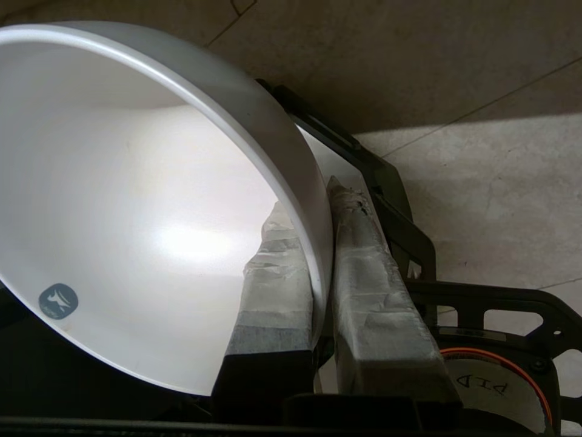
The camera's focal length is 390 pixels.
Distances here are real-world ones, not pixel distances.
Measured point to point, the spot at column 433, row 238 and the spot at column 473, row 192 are 107mm apart.
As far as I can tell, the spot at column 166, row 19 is 735mm from the camera.
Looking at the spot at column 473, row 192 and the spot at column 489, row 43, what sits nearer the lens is the spot at column 489, row 43.
